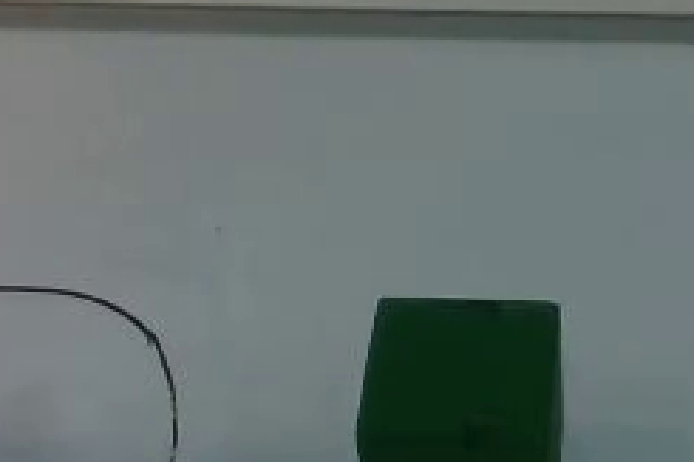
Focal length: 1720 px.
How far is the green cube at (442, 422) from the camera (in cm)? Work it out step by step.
True size ≈ 5.1 cm
Opposite edges: (358, 420), (561, 427)
Size in the image = √((561 - 358)² + (427 - 420)²) = 203 px
Distance = focal length · true size / size in the image = 1720 · 5.1 / 203 = 43.2 cm
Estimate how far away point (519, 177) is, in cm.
56.2
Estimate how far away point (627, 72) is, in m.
0.594
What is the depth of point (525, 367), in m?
0.435
